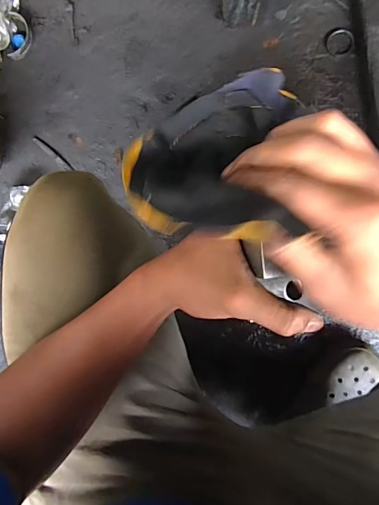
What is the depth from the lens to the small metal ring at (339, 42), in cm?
64.4
